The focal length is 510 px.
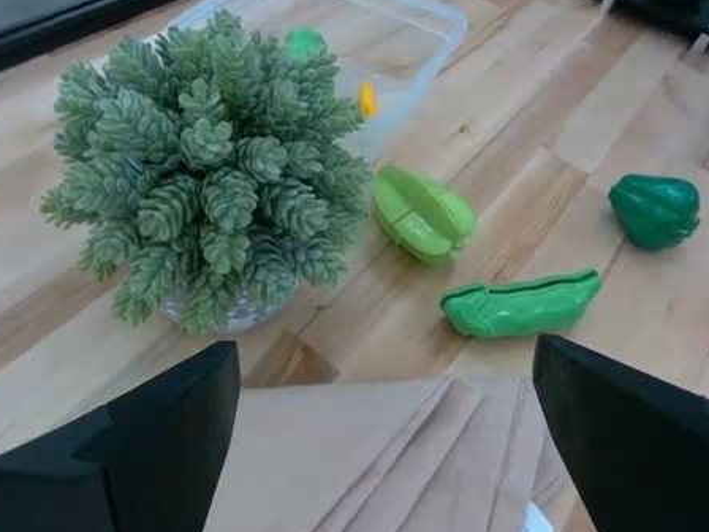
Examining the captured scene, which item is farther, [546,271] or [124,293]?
[546,271]

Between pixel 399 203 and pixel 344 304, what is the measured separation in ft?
0.23

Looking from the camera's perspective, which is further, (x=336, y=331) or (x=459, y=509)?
(x=336, y=331)

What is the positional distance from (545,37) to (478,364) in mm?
397

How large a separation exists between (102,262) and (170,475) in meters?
0.16

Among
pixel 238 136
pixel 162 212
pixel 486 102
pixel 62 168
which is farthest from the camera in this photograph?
pixel 486 102

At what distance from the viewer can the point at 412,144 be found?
402 millimetres

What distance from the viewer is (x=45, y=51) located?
1.343ft

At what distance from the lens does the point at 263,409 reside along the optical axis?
9.40 inches

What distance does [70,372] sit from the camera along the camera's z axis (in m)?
0.26

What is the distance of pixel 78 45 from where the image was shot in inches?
16.64

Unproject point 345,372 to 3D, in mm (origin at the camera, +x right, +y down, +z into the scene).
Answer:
(-5, 58, 279)

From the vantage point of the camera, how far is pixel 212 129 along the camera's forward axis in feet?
0.61

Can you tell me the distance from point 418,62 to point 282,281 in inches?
13.33

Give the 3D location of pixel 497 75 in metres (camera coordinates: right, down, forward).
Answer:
(0.132, -0.176, 0.478)

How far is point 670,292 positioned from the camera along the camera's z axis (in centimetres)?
34.6

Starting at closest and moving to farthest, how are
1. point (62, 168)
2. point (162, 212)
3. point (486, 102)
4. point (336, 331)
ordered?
point (162, 212) → point (336, 331) → point (62, 168) → point (486, 102)

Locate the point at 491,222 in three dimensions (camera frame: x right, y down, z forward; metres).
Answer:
(0.095, -0.030, 0.363)

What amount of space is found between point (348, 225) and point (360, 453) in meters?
0.10

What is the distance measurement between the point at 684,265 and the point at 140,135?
1.179ft

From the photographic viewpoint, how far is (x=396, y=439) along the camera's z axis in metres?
0.23

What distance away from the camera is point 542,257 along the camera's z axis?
0.35 m

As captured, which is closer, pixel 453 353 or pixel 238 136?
pixel 238 136
